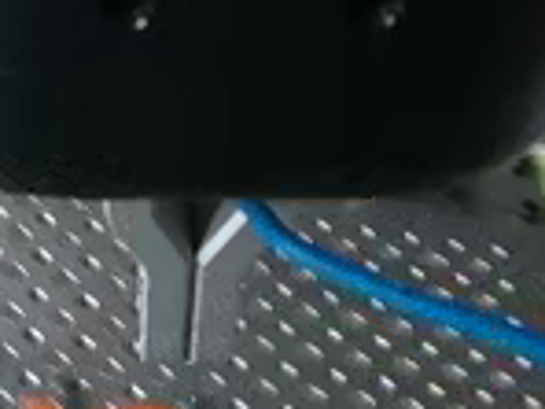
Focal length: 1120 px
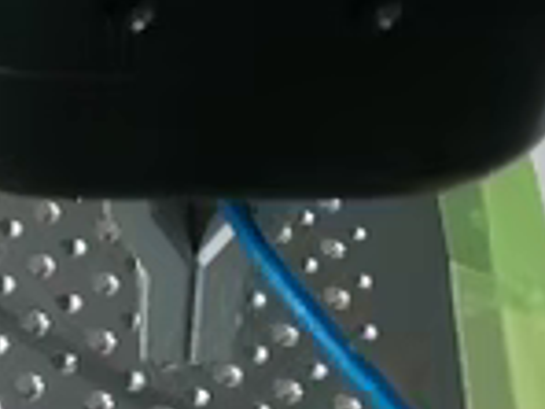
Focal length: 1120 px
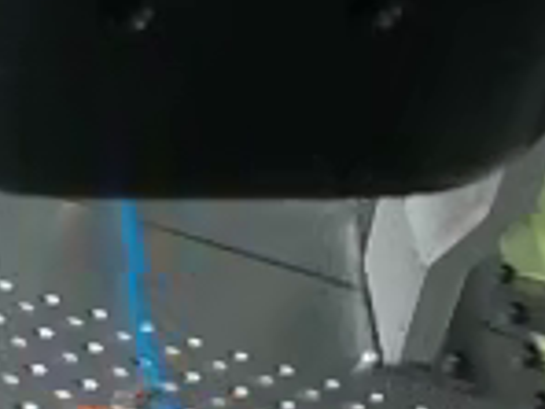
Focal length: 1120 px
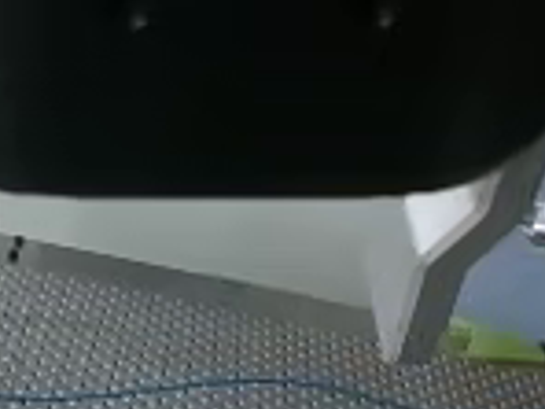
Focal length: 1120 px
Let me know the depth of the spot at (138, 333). In camera coordinates, the spot at (138, 333) has a depth of 0.934 metres.
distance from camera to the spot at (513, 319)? The depth of the spot at (513, 319) is 1.129 metres.
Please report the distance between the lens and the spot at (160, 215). In camera coordinates, the spot at (160, 215) has a depth of 1.534 metres.
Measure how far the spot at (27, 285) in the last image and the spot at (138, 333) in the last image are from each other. A straight line from the spot at (27, 285) in the last image to the spot at (138, 333) in the last image would be 0.112 metres long.
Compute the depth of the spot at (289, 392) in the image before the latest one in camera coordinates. The spot at (289, 392) in the image before the latest one has a depth from the camera of 0.444 metres.
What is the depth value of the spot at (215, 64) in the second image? The camera is separated from the spot at (215, 64) in the second image by 0.086 metres.
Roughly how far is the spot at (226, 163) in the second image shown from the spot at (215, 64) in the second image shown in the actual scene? The spot at (215, 64) in the second image shown lies at a distance from the spot at (226, 163) in the second image shown of about 0.011 metres.
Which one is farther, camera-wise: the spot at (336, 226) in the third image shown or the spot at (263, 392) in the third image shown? Depth comparison of the spot at (336, 226) in the third image shown and the spot at (263, 392) in the third image shown: the farther is the spot at (336, 226) in the third image shown.
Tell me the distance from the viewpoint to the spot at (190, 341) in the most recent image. The depth at the spot at (190, 341) in the most recent image is 0.942 metres.
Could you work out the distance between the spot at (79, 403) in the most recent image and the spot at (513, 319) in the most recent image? Measured point to point, the spot at (79, 403) in the most recent image and the spot at (513, 319) in the most recent image are 0.486 metres apart.
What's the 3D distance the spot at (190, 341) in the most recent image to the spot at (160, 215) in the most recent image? As the crow flies, the spot at (190, 341) in the most recent image to the spot at (160, 215) in the most recent image is 0.606 metres.
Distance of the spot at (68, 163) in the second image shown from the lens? Along the camera's viewing axis, the spot at (68, 163) in the second image shown is 0.092 metres out.
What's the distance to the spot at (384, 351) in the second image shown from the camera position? The image puts the spot at (384, 351) in the second image shown at a depth of 0.361 metres.
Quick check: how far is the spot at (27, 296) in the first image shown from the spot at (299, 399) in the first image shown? Measured point to point, the spot at (27, 296) in the first image shown and the spot at (299, 399) in the first image shown are 0.112 metres apart.
